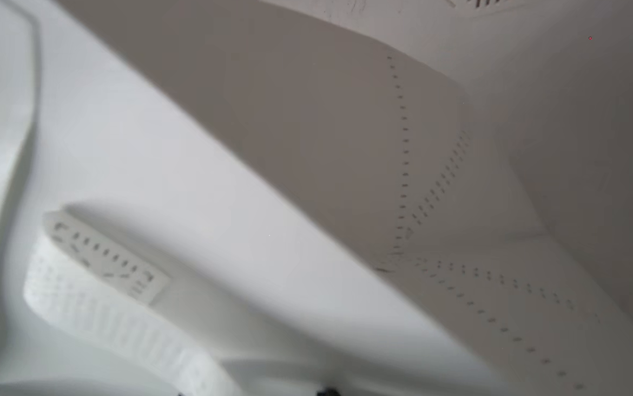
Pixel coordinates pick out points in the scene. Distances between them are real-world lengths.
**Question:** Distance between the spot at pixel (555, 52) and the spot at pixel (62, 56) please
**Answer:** I'd say 246mm.

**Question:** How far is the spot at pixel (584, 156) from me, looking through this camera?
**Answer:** Approximately 202mm.

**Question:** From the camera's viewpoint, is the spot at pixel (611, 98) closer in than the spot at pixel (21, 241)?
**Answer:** Nope

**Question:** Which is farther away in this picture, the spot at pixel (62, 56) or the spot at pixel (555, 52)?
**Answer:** The spot at pixel (555, 52), I'd say.

